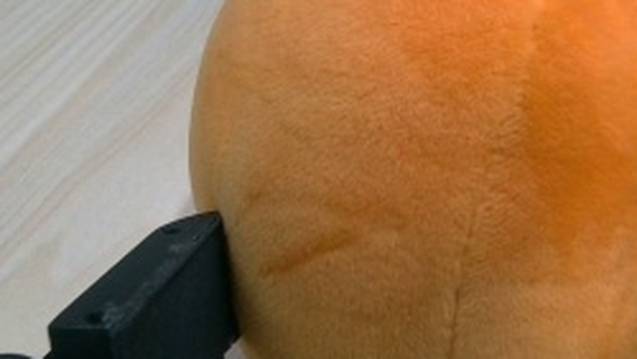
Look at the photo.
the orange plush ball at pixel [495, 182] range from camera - 61 mm
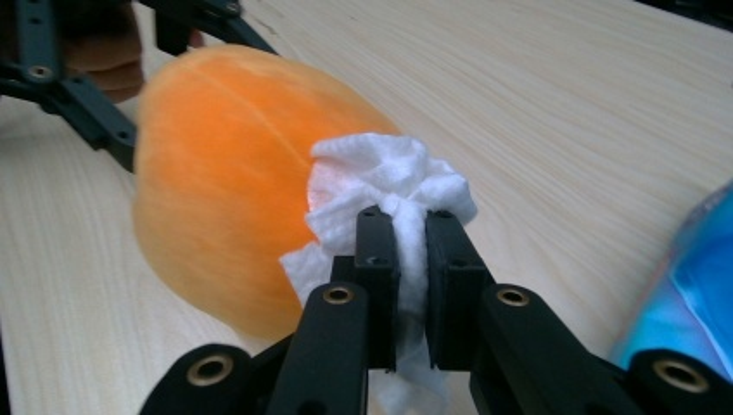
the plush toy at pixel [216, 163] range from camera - 121 mm
